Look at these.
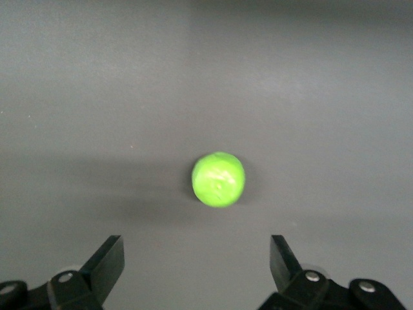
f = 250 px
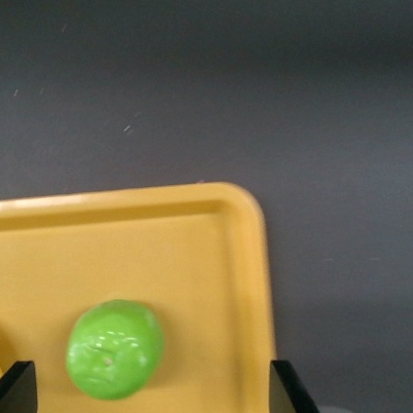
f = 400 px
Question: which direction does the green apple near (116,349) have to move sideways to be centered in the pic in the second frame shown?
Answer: Right

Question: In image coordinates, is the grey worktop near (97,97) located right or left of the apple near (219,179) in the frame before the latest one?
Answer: Left

